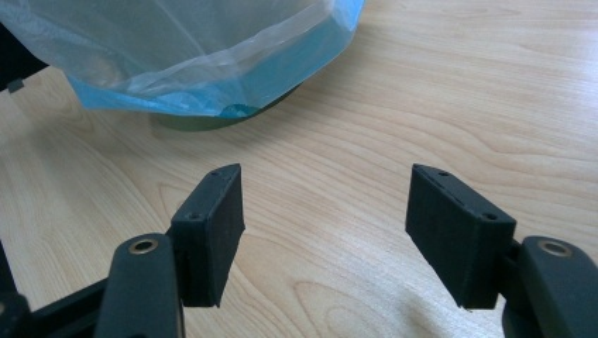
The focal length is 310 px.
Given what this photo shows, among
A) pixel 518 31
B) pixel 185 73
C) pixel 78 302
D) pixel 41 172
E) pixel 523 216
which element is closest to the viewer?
pixel 78 302

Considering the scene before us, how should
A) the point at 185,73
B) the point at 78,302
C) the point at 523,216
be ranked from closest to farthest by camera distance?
the point at 78,302 → the point at 523,216 → the point at 185,73

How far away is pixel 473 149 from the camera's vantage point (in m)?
0.169

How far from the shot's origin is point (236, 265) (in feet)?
0.515

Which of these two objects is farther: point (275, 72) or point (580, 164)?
point (275, 72)

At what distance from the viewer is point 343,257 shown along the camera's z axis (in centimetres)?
14.6

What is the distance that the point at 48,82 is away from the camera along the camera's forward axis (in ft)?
1.431

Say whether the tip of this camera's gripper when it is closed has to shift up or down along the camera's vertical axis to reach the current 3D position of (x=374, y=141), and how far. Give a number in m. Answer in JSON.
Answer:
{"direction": "up", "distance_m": 0.023}

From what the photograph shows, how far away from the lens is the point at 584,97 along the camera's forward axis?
173 mm

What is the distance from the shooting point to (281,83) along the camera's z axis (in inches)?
8.79

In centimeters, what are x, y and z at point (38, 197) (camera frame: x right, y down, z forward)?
(-20.8, 2.4, 24.4)

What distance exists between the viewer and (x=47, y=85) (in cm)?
42.8

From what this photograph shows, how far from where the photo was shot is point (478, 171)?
15.9cm

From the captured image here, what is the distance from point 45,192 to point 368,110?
0.263 m

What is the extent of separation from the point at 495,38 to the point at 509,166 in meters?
0.132

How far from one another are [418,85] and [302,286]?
16.1cm

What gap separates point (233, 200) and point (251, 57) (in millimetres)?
141

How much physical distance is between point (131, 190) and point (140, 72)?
0.274 feet

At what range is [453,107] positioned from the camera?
0.637 feet

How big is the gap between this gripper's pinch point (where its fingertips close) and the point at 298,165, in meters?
0.083

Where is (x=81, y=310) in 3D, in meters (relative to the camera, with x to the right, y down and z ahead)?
(-0.043, 0.028, 0.061)

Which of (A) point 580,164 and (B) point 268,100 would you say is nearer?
(A) point 580,164

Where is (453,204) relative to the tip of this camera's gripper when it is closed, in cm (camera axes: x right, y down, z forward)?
(3.0, 0.3, -3.6)

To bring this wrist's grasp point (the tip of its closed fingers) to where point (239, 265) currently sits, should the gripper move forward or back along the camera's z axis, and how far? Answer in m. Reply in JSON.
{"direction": "forward", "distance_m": 0.044}

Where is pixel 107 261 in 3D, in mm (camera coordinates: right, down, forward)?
(-113, 55, 180)

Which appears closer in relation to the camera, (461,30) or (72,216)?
(72,216)

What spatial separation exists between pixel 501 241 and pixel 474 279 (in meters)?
0.011
